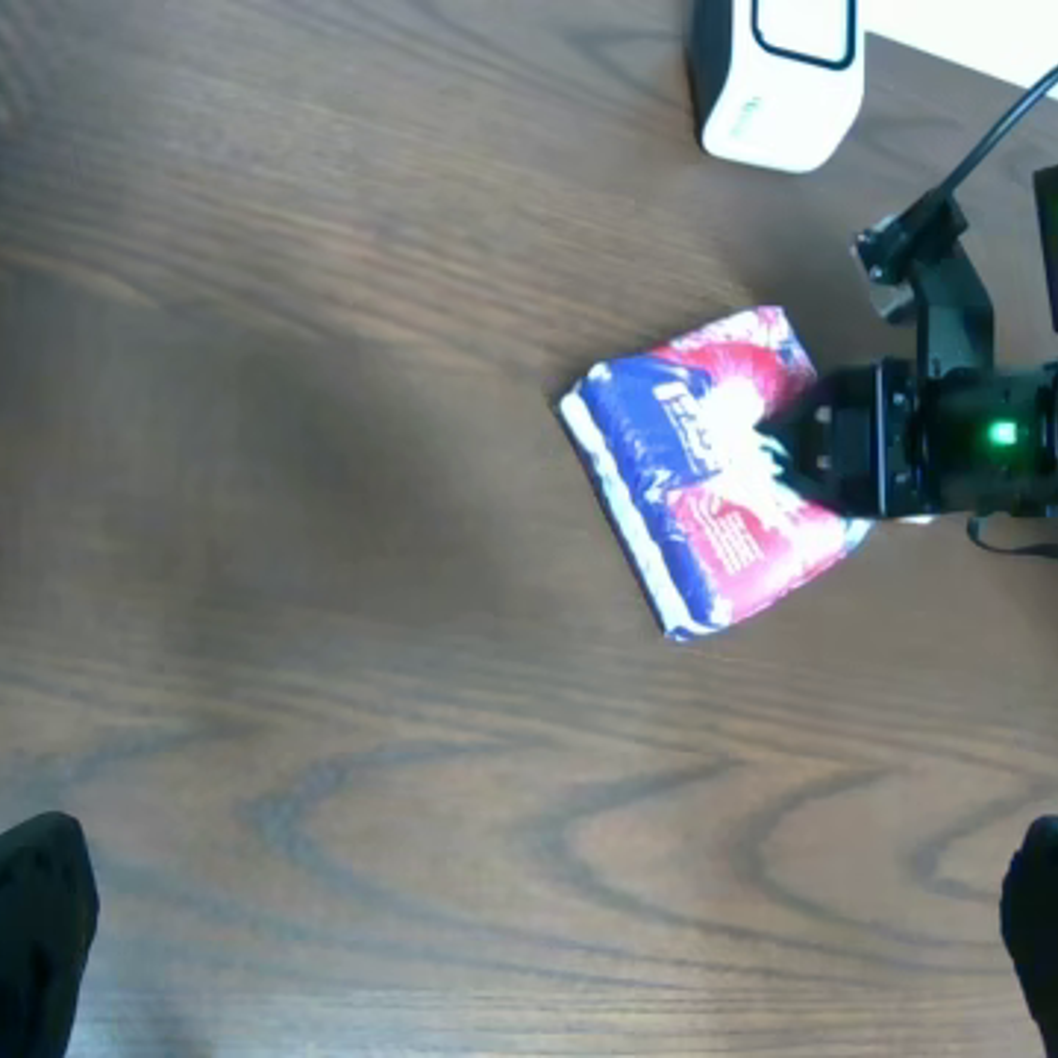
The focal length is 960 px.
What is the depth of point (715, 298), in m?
0.540
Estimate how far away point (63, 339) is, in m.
0.402
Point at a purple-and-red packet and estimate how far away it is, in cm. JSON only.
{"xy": [727, 539], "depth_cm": 43.8}
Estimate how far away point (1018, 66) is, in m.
0.693
